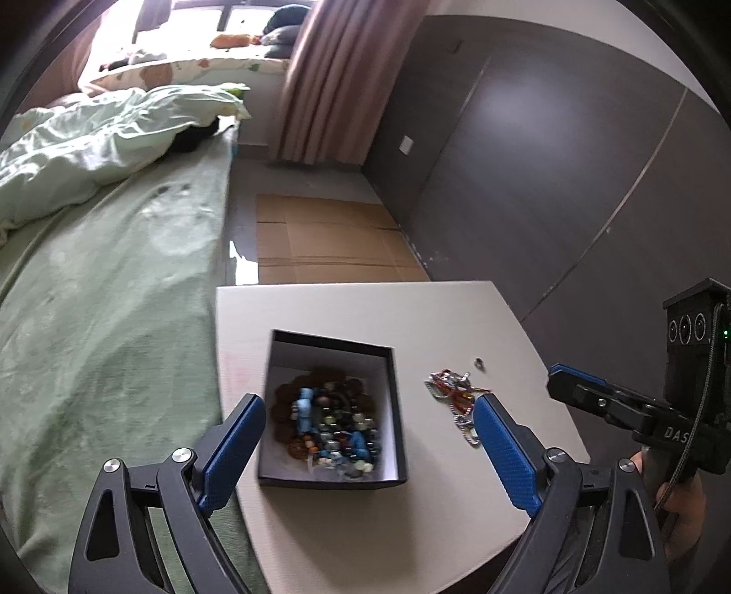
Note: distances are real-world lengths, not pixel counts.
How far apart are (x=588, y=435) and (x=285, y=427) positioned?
787 mm

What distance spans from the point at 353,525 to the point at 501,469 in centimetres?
16.5

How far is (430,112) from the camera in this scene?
1.006 m

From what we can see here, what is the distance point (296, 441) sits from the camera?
0.199 metres

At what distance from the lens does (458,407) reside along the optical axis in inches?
11.38

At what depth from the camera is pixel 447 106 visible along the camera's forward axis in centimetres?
91.1

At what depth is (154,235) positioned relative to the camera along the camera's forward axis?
0.969ft

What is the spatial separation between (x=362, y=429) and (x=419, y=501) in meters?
0.091

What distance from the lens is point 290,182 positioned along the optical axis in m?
1.311

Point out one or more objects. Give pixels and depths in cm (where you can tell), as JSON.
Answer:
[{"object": "white table", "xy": [366, 526], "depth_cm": 18.5}, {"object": "green bed", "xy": [105, 329]}, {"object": "jewelry box", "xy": [330, 480]}]

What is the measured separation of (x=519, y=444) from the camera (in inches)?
2.92

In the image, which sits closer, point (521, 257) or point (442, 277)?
point (521, 257)

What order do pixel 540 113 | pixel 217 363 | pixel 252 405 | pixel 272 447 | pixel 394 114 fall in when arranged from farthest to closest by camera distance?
pixel 394 114 > pixel 540 113 > pixel 217 363 > pixel 272 447 > pixel 252 405

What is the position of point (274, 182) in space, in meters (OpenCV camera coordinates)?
(-0.483, -0.700, 1.276)

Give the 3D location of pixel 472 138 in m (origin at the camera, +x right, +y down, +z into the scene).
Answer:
(0.384, -0.666, 0.839)

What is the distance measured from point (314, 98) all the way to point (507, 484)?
1.578 meters

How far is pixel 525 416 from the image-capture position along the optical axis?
30.8 centimetres

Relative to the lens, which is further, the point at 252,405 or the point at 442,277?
the point at 442,277
